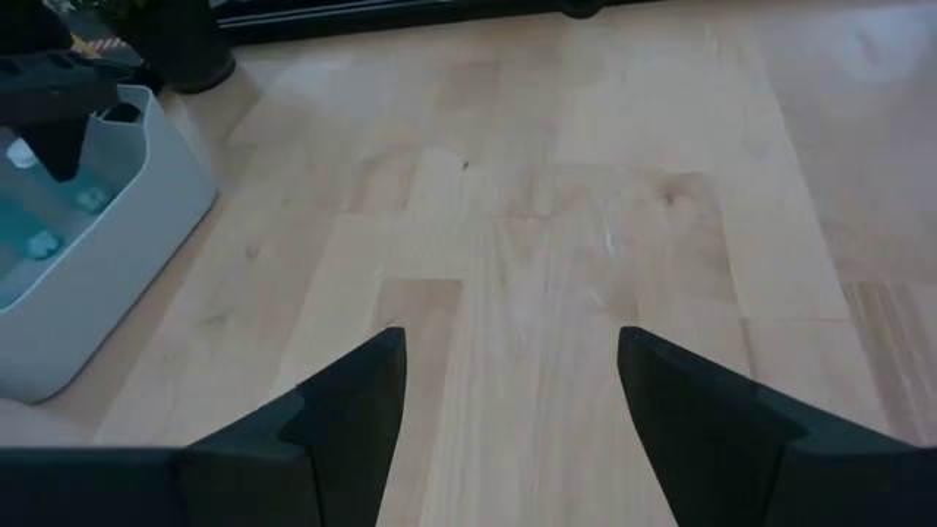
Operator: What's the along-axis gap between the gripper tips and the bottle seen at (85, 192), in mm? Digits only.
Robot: 254
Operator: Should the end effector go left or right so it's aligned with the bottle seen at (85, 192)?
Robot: left
